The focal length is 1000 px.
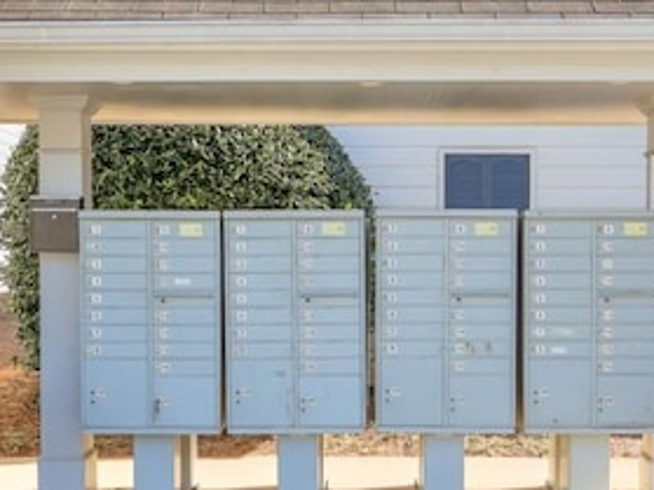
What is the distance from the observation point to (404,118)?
7.59 meters

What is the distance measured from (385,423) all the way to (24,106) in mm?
3247

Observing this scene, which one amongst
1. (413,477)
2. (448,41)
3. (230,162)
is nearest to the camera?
(448,41)

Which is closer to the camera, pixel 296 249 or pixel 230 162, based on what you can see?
pixel 296 249

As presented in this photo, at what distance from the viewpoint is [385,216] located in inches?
232

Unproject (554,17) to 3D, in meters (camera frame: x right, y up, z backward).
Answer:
(1.24, 1.23, -5.43)

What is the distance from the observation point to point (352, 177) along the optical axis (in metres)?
9.60

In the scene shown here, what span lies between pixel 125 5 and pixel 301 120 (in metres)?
2.11

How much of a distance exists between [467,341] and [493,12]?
1893 mm

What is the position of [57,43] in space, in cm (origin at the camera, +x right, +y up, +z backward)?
(-146, 109, -555)

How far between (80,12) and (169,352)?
2.00m

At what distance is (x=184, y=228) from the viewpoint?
5950 mm

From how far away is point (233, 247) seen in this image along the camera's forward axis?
598 cm

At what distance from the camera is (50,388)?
20.7ft

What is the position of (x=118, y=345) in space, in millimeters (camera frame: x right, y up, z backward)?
(-1242, -605, -6017)

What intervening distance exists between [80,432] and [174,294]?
3.60 ft

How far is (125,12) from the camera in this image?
5.65 meters

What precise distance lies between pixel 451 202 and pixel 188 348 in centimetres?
601

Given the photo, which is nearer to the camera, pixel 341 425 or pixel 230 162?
pixel 341 425

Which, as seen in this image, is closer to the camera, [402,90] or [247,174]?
[402,90]

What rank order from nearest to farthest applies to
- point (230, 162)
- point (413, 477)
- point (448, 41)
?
point (448, 41), point (413, 477), point (230, 162)

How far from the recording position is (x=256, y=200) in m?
8.72

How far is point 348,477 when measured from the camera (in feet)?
23.5
